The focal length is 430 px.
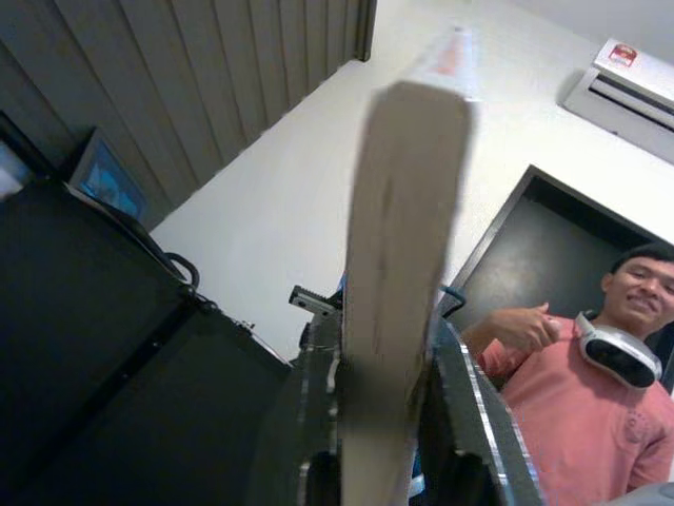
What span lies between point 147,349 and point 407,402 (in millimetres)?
837

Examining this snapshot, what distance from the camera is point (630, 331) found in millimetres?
940

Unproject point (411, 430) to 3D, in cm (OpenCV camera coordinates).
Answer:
(1.4, 3.5, 8.6)

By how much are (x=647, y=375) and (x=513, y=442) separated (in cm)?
101.4

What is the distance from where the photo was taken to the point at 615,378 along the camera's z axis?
2.903 ft

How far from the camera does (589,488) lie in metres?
0.79

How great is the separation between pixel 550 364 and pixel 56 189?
43.35 inches

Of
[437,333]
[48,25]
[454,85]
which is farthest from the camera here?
[48,25]

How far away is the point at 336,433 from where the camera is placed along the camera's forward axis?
6.5 centimetres

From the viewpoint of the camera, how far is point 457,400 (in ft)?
0.23

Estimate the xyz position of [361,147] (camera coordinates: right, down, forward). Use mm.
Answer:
(3, -16, 66)

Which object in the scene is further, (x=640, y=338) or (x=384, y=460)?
(x=640, y=338)

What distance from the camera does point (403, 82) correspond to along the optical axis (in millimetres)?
62

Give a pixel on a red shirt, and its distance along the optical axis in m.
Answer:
(590, 423), 0.839 m

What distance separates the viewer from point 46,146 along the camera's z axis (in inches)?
34.87

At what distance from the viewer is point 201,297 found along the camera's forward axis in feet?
2.85

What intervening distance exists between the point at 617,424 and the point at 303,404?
1.00m

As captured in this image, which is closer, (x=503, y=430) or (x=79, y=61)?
(x=503, y=430)
